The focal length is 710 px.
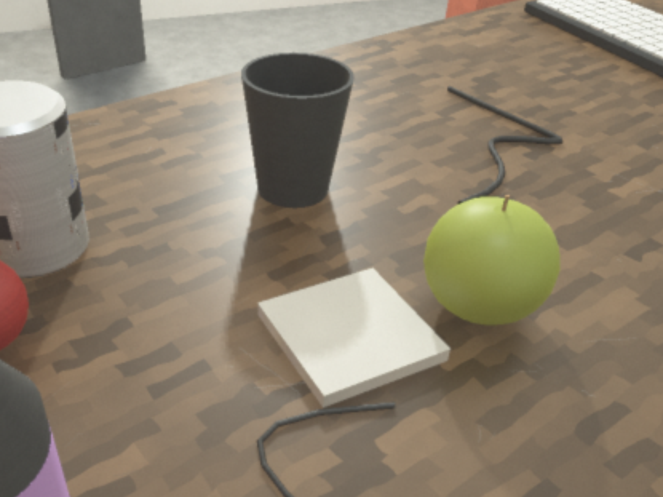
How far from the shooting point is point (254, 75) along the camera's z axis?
533 millimetres

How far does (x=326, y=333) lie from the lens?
1.390ft

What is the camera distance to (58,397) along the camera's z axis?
1.247ft

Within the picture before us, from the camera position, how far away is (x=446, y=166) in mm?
616

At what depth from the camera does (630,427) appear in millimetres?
395

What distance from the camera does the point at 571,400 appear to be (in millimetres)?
408

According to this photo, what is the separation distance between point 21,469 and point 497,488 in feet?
0.762

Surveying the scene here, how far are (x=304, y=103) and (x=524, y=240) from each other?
0.577 ft

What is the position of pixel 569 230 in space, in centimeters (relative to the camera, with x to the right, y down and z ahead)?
(17.9, -1.3, 54.9)

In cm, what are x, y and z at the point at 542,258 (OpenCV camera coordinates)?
(12.0, 0.6, 41.4)

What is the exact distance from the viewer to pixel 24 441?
0.225 meters

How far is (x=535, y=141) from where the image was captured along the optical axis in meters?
0.658

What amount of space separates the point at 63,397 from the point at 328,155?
10.15 inches

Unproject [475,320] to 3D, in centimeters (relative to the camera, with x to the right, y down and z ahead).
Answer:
(8.7, 4.4, 43.3)

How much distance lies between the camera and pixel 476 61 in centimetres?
81.4
